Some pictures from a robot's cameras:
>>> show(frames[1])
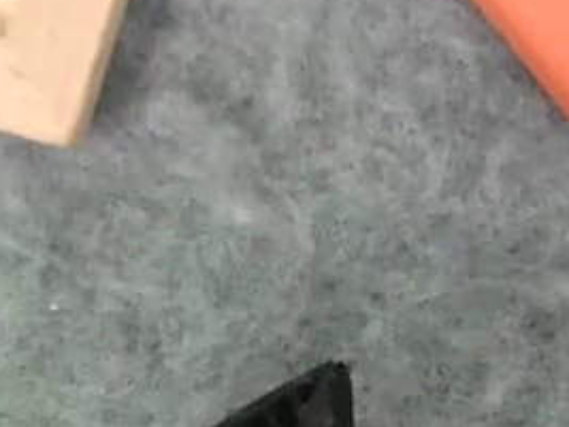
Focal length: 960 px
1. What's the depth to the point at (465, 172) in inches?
5.0 inches.
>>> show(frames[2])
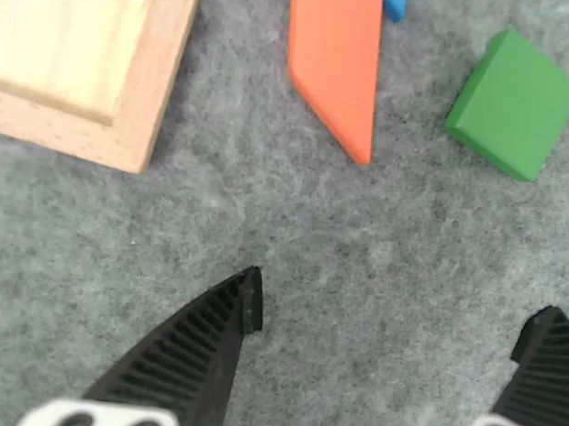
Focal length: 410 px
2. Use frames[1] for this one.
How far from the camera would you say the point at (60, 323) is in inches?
4.9 inches.
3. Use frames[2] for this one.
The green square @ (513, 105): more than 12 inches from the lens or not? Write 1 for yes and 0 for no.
0
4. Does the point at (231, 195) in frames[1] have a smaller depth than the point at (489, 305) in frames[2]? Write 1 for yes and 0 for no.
1
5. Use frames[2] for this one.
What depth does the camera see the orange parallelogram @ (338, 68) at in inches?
4.6 inches.
